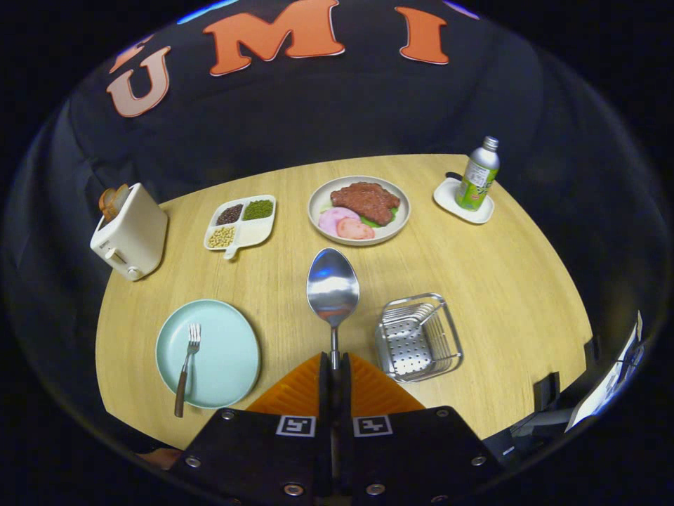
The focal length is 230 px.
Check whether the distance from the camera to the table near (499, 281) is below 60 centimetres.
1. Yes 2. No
1.
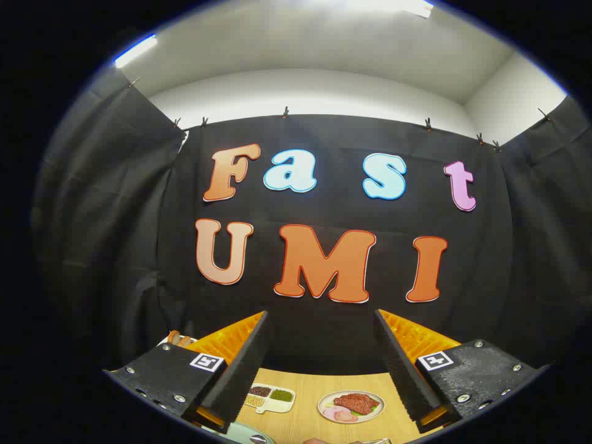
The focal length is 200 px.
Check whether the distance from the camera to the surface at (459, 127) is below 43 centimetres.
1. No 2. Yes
1.
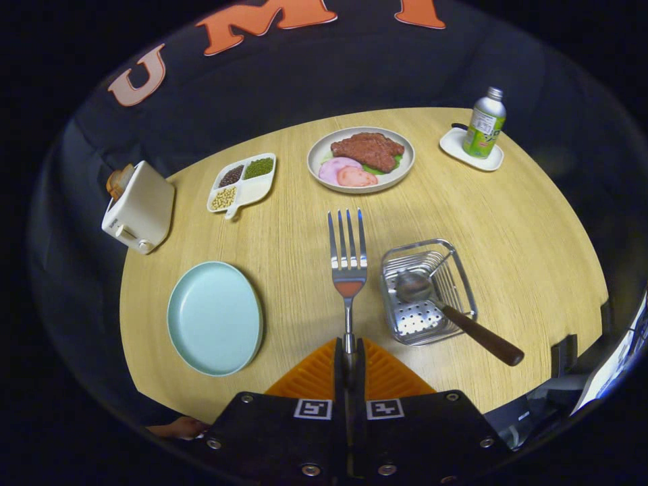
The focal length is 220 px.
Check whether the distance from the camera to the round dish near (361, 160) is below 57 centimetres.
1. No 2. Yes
2.
